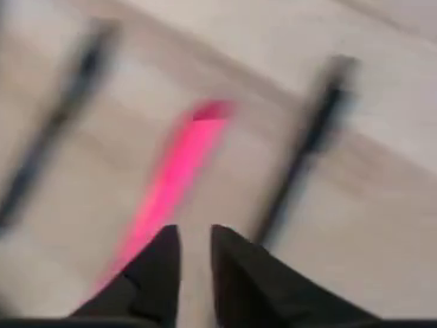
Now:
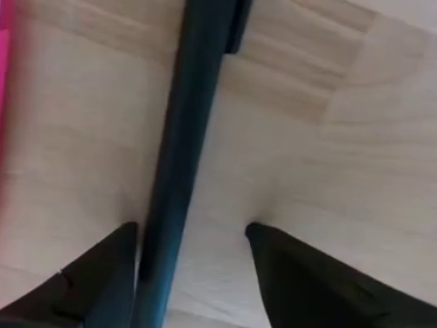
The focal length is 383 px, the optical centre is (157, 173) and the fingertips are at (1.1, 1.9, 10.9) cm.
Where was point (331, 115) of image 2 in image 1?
[364, 196]
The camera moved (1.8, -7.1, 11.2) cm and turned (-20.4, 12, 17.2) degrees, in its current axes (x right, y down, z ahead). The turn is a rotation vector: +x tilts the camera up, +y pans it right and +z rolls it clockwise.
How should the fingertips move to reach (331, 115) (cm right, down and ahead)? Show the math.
In image 1: (364, 196)
Lens distortion: small
With the camera's turn undone = (364, 196) rotated by (20.4, -12, -17.2) degrees = (257, 11)
Parallax in y = 11 - 115 = -104 px
Pixels from centre = 11 - 173 = -162 px
Depth = (focal length × move down - pixels from centre × move ahead) / parallax = (383 × (-7.1) - (-162) × 11.2) / (-104) = (-2719.3 - (-1814.4)) / (-104) = -904.9 / (-104) = 8.7 cm
Right of the camera = (x - centre x) × depth / focal length = (331 - 157) × 8.7 / 383 = 4.0 cm
Down from the camera = (y - centre y) × depth / focal length = (115 - 173) × 8.7 / 383 = -1.3 cm
Offset = (right, down, depth) - fingertips = (4.0, -1.3, 8.7) - (1.1, 1.9, 10.9) = (2.9, -3.2, -2.2) cm
Between the fingers? no
